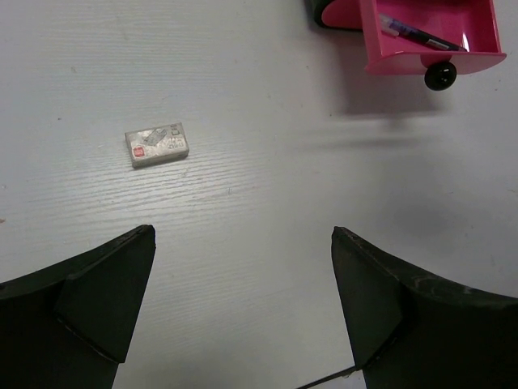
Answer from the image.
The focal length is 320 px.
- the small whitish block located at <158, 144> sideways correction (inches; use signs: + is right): -3.3
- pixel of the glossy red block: glossy red block not found
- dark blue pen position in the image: <421, 34>
